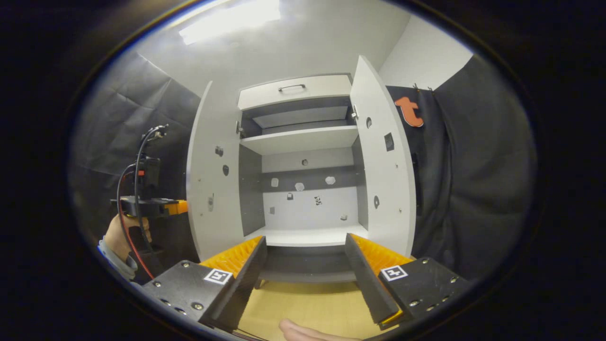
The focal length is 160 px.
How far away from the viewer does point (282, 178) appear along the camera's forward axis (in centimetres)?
88.4

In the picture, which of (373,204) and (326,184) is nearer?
(373,204)

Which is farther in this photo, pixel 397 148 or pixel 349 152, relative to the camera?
pixel 349 152

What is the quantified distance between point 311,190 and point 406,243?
2.220ft

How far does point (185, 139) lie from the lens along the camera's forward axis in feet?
2.728

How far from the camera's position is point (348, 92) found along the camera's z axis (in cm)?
57.3

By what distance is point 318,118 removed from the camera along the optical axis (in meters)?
0.801

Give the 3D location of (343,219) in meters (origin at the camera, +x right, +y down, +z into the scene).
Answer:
(0.235, 0.304, 0.833)

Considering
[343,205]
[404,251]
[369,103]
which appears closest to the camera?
[404,251]

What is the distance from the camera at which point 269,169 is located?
0.891m

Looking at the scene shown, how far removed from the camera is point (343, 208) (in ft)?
2.762

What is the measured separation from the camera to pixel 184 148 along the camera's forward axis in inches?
32.46

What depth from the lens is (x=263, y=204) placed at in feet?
2.856

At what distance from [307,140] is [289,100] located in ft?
0.747

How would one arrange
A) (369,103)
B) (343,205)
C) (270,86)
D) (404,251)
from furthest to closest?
(343,205) > (270,86) > (369,103) > (404,251)

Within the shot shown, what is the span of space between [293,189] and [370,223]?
50.7 cm

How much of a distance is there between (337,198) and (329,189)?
74 millimetres

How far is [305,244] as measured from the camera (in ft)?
1.753

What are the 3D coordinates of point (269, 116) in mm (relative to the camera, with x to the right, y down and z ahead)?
(-183, -345, 731)

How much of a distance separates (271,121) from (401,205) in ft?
2.540

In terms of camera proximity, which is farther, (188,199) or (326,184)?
(326,184)

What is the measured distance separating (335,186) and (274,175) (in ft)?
1.208

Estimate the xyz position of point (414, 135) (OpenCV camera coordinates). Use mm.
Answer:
(773, -305, 826)
